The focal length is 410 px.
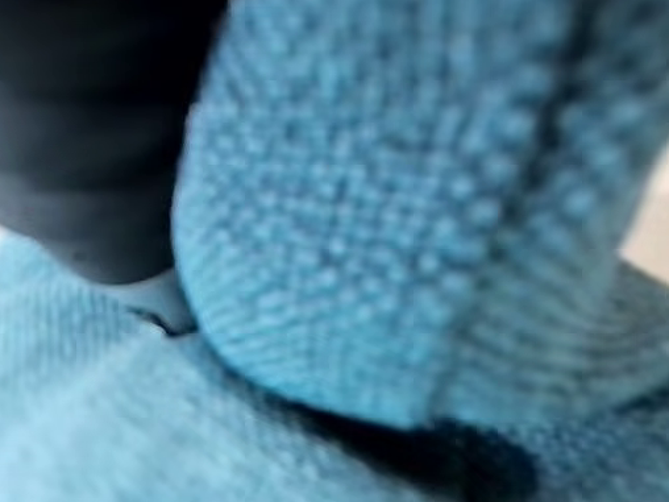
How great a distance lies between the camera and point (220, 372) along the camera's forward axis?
63 mm

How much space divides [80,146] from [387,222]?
0.047 metres

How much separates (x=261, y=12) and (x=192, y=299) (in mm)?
39

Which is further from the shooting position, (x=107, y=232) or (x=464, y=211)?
(x=107, y=232)

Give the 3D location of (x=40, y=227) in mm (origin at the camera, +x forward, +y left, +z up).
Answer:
(61, 45, 4)

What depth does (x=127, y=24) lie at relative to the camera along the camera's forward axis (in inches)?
1.98

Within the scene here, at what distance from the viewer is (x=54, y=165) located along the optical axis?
0.060m

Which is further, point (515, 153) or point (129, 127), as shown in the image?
point (129, 127)

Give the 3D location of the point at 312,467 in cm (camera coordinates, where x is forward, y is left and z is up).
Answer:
(5.2, 0.3, -2.7)

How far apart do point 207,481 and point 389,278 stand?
36mm

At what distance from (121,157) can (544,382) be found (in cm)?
6.7

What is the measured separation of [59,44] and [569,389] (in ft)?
0.256

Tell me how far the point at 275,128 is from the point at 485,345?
0.034 metres

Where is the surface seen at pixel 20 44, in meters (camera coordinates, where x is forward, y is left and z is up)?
(0.048, 0.038, 0.025)

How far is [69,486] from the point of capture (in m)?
0.055

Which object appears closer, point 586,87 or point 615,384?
point 586,87

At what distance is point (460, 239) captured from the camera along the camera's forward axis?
0.137 feet

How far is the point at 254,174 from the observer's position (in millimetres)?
46

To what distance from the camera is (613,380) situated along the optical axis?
0.059 m

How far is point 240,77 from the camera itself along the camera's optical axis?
49 millimetres

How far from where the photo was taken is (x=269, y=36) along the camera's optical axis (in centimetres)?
4.7
